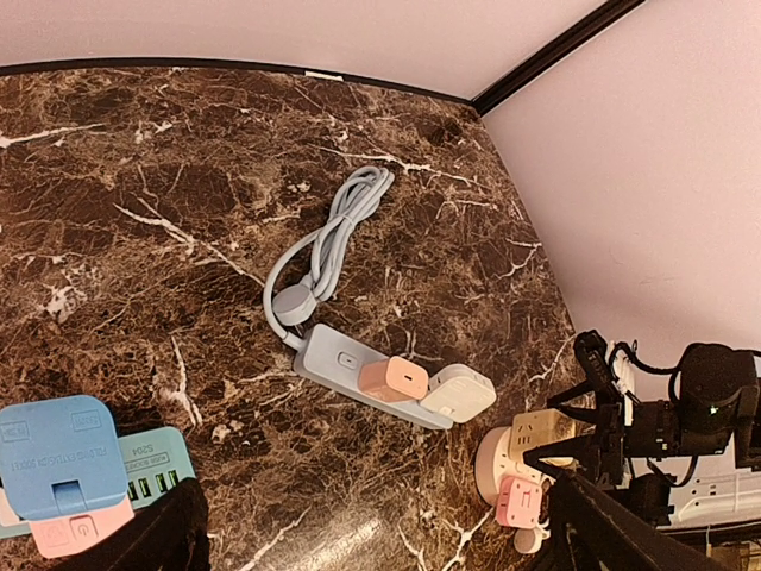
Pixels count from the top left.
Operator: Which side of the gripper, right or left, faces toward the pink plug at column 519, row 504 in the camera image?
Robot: right
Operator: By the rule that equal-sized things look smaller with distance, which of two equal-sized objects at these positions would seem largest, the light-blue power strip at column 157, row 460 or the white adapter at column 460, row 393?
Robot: the light-blue power strip
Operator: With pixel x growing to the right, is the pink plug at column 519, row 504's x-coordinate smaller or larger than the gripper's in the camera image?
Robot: larger
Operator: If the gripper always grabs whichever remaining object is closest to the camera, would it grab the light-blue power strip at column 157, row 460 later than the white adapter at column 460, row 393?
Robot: no
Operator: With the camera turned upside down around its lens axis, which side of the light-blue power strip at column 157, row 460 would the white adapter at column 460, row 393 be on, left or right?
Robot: left
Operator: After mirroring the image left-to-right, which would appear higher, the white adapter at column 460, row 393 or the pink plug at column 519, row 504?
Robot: the white adapter
